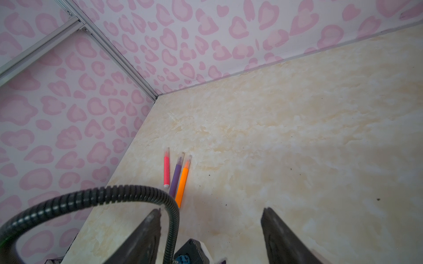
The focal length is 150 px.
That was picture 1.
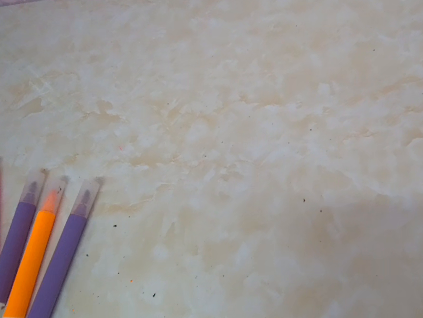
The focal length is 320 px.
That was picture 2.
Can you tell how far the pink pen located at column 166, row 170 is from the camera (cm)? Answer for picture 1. Looks like 44.0 centimeters.
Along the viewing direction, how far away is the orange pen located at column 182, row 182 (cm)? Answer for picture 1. About 38.6 centimeters from the camera.
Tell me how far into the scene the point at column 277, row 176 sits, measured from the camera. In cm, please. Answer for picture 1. The depth is 29.3 centimeters.
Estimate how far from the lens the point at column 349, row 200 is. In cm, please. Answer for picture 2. 25.3 centimeters from the camera.
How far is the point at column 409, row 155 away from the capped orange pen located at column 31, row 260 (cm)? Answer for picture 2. About 35.4 centimeters.
